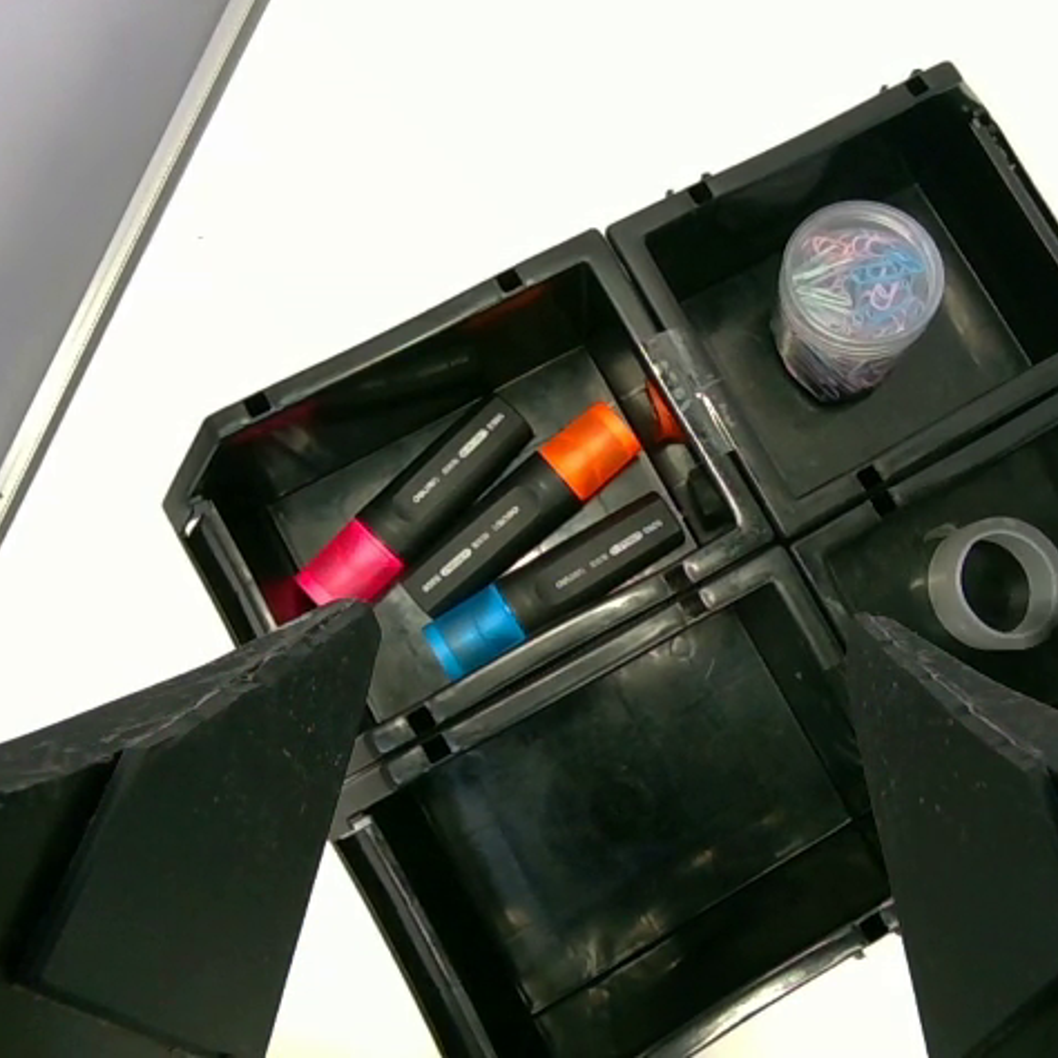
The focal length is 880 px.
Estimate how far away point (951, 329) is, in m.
0.375
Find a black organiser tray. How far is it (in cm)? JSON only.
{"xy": [1021, 326], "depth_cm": 37.0}
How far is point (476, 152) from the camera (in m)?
0.374
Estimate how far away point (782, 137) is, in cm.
38.4
